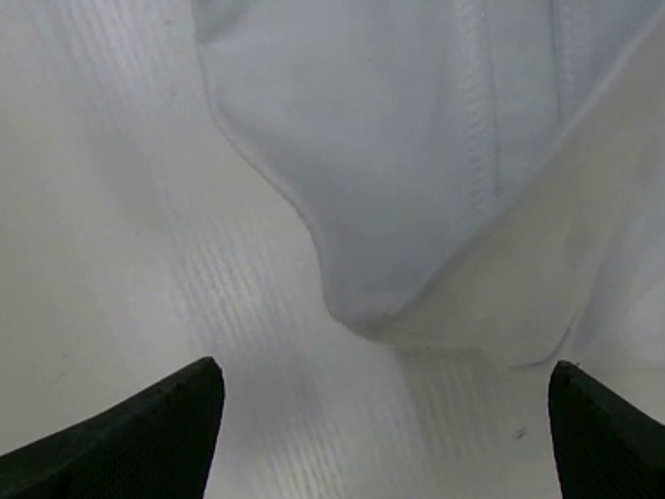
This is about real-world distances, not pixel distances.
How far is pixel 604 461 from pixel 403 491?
143 millimetres

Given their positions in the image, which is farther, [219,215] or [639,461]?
[219,215]

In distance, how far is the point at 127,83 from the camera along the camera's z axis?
0.653 feet

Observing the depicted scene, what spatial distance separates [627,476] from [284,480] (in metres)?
0.165

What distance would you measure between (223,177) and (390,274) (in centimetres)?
5.6

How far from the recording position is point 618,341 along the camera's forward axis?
0.670 ft

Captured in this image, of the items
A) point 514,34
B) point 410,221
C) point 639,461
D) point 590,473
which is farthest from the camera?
point 410,221

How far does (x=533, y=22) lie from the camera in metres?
0.179

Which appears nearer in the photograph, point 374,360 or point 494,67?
point 494,67

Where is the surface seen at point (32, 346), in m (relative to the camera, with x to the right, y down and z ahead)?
(-0.095, 0.031, 0.231)

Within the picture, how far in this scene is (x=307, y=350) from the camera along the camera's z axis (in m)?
0.219

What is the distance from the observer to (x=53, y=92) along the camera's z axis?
203 mm

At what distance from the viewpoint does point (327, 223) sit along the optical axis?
20.4 centimetres

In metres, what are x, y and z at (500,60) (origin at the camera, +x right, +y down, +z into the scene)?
(0.045, -0.050, 0.183)

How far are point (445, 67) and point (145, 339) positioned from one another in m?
0.124

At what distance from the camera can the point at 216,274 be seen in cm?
21.4

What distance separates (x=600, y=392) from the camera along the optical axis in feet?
0.381

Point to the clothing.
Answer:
[413, 80]
